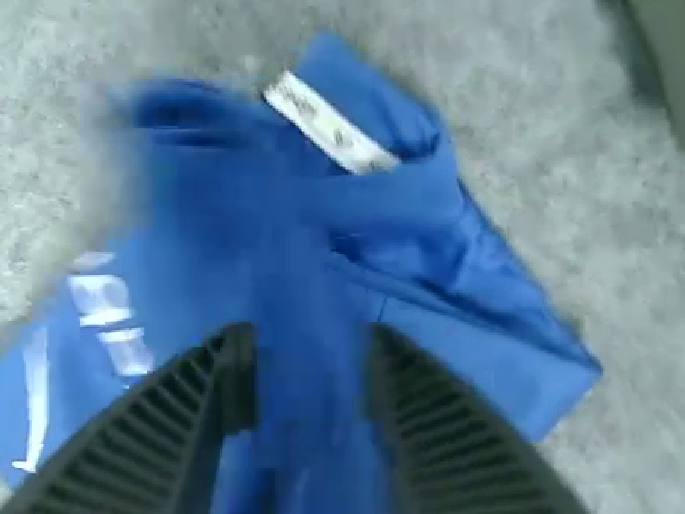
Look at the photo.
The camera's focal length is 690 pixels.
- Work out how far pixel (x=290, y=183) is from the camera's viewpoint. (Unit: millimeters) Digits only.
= 162
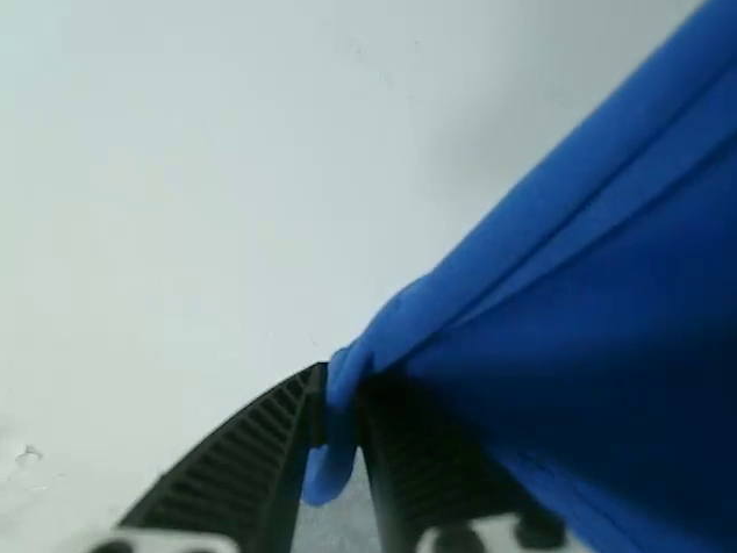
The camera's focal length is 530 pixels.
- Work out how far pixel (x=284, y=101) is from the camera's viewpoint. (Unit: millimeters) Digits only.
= 272
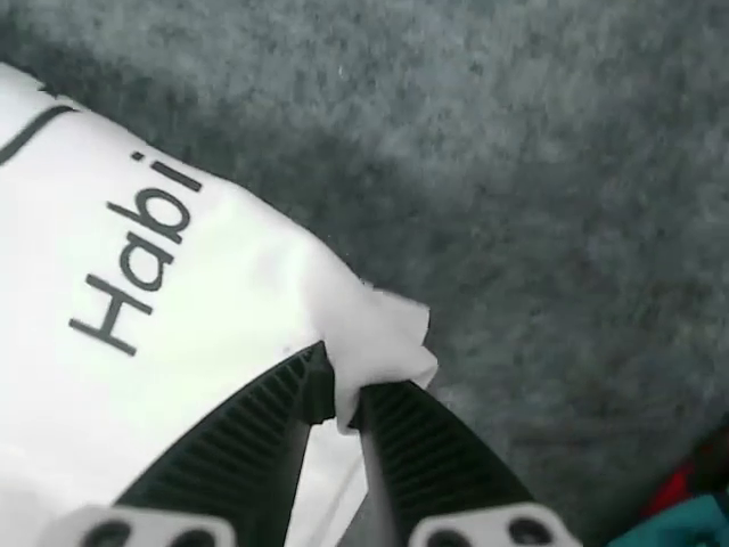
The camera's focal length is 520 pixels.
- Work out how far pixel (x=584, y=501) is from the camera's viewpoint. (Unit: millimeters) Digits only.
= 179
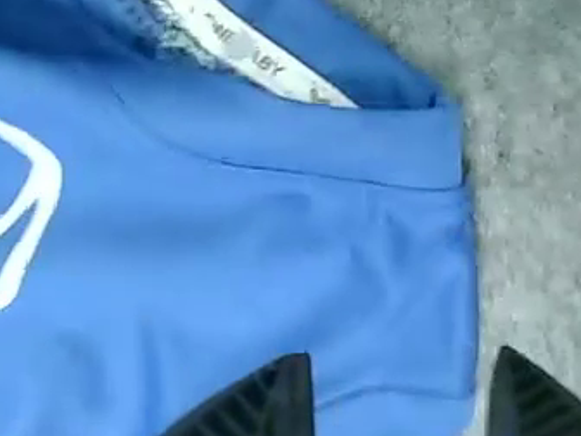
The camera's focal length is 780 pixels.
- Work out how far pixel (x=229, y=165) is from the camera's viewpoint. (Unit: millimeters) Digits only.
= 178
